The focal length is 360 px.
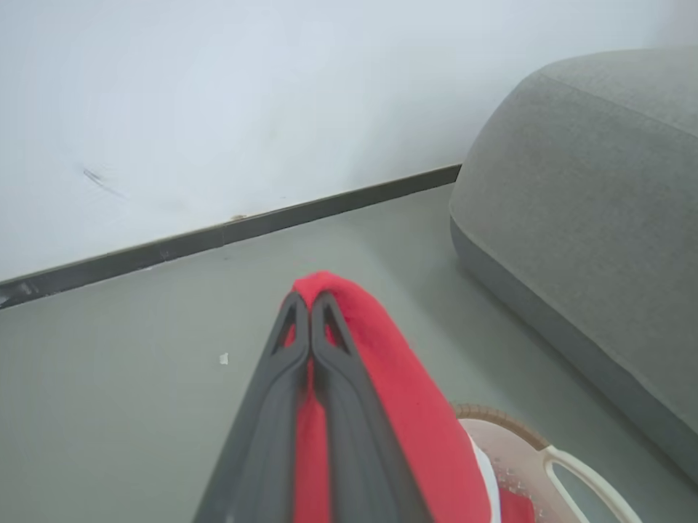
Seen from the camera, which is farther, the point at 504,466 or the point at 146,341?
the point at 146,341

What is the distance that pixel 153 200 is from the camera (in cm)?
54.3

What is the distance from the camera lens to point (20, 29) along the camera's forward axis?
347 mm

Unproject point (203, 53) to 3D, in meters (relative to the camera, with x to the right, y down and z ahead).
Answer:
(-0.192, -0.278, 0.461)

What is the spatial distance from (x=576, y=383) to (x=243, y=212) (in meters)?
0.605

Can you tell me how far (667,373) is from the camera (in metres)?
0.371

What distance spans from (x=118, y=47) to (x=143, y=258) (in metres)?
0.328

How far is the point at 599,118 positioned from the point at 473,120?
45.1cm

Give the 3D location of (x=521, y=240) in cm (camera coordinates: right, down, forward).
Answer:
(22.5, -2.8, 48.3)

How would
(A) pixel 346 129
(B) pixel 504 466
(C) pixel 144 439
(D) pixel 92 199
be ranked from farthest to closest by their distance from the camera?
(A) pixel 346 129 > (D) pixel 92 199 > (C) pixel 144 439 > (B) pixel 504 466

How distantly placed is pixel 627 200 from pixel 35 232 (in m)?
0.745

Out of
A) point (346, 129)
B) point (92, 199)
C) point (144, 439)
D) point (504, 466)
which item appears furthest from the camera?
point (346, 129)

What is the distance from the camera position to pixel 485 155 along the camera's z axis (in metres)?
0.510

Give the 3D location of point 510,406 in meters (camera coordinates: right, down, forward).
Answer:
(0.221, 0.199, 0.492)

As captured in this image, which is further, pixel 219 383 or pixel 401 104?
pixel 401 104

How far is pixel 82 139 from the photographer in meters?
0.442

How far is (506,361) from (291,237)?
437mm

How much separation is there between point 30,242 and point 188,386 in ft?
1.074

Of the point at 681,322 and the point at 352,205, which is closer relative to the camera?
the point at 681,322

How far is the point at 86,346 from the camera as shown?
0.476 m

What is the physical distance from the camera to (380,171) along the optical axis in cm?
76.6

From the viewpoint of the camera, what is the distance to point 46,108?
0.400 m

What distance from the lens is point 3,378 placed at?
42.1 cm
